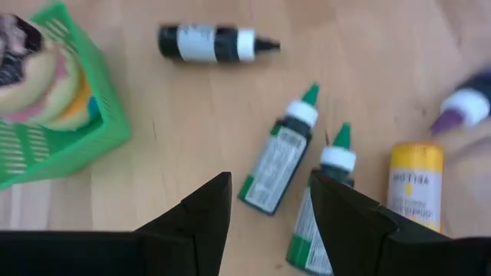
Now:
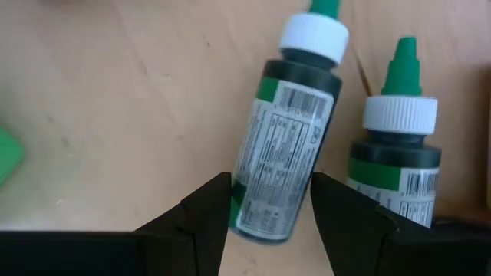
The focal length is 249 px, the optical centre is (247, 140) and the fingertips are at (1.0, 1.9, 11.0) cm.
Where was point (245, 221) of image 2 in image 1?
[250, 196]
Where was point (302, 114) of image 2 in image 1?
[289, 145]
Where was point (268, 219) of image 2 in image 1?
[263, 196]
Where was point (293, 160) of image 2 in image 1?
[281, 166]
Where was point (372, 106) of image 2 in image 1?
[326, 151]
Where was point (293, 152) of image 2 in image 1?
[282, 162]
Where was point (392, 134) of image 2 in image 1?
[332, 167]
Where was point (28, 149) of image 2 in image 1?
[133, 135]
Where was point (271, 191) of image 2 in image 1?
[267, 179]
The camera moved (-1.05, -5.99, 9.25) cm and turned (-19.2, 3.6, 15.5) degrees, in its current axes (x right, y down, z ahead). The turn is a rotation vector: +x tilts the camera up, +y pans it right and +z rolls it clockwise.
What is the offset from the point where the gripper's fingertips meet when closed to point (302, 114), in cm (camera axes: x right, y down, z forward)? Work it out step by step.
Same point in image 1: (289, 145)
Lens distortion: small
Without the rotation = (289, 145) rotated by (19.2, -3.6, -15.5) degrees = (263, 50)
Disparity in y = 50 - 114 = -64 px
Pixels from centre = 50 - 140 = -90 px
Depth = (focal length · move down - pixels from centre · move ahead) / disparity = (249 · (-5.99) - (-90) · 9.25) / (-64) = (-1491.51 - (-832.5)) / (-64) = -659.01 / (-64) = 10.3 cm
Right of the camera = (x - centre x) · depth / focal length = (302 - 247) · 10.3 / 249 = 2.3 cm
Down from the camera = (y - centre y) · depth / focal length = (114 - 140) · 10.3 / 249 = -1.1 cm
Offset = (right, down, depth) - fingertips = (2.3, -1.1, 10.3) - (1.0, 1.9, 11.0) = (1.3, -3.0, -0.7) cm
Between the fingers? no
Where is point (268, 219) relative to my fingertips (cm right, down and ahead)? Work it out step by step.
Same point in image 1: (263, 196)
Lens distortion: small
Without the rotation = (263, 196) rotated by (19.2, -3.6, -15.5) degrees = (250, 108)
Disparity in y = 108 - 219 = -111 px
Pixels from centre = 108 - 140 = -32 px
Depth = (focal length · move down - pixels from centre · move ahead) / disparity = (249 · (-5.99) - (-32) · 9.25) / (-111) = (-1491.51 - (-296)) / (-111) = -1195.51 / (-111) = 10.8 cm
Right of the camera = (x - centre x) · depth / focal length = (268 - 247) · 10.8 / 249 = 0.9 cm
Down from the camera = (y - centre y) · depth / focal length = (219 - 140) · 10.8 / 249 = 3.4 cm
Offset = (right, down, depth) - fingertips = (0.9, 3.4, 10.8) - (1.0, 1.9, 11.0) = (-0.1, 1.5, -0.2) cm
Between the fingers? maybe
